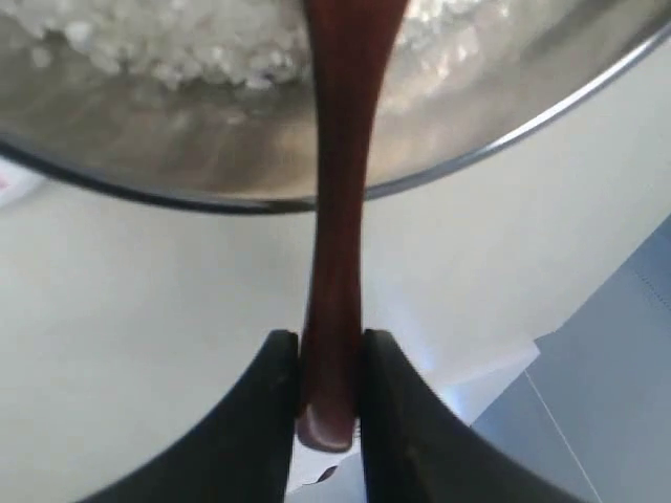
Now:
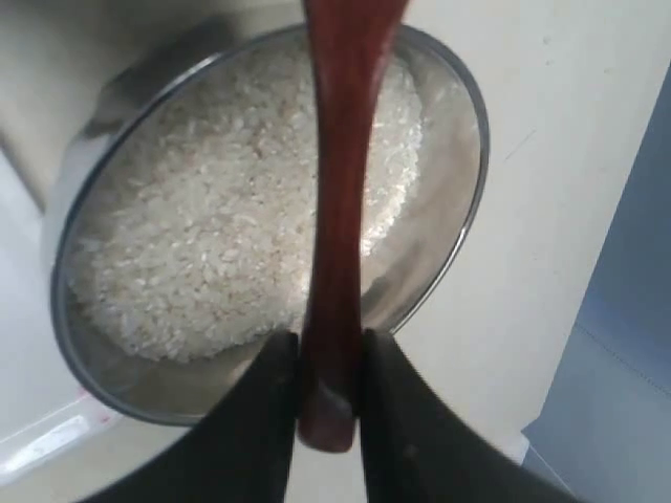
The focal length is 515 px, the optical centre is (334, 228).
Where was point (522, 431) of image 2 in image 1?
[535, 340]
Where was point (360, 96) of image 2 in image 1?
moved
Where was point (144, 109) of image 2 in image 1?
out of view
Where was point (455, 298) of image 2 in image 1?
[551, 156]
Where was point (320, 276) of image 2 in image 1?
moved
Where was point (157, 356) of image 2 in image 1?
[33, 20]
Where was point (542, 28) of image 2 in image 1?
out of view
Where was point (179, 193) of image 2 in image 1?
out of view
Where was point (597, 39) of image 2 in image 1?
out of view
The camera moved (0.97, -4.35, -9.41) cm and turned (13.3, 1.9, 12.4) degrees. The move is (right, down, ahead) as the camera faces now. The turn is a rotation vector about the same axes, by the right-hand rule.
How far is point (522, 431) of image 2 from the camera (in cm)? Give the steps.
In image 1: (535, 340)
Lens distortion: small
Corrected for the turn = (535, 340) rotated by (-13.3, -1.9, -12.4) degrees = (563, 422)
Parallax in x = 563 − 522 = 41 px
Pixels from centre = 563 − 334 = 229 px
Depth = (focal length × move right − pixels from centre × move ahead) / parallax = (515 × 0.97 − 229 × (-9.41)) / 41 = (499.55 − (-2154.89)) / 41 = 2654.44 / 41 = 64.7 cm
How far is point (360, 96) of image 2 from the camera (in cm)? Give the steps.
In image 1: it moved, so can't triangulate
Depth by eye ≈ 8.3 cm
